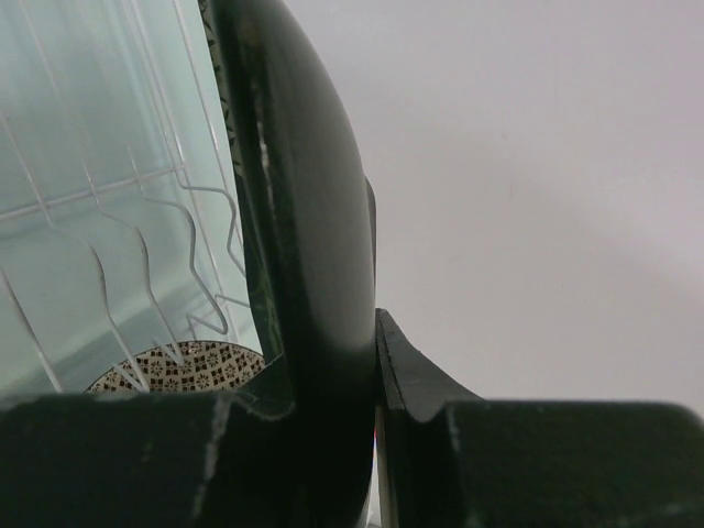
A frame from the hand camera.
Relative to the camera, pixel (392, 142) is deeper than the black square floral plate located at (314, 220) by thirty centimetres.
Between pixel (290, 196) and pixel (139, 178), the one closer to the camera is pixel (290, 196).
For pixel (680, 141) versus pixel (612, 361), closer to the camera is pixel (680, 141).
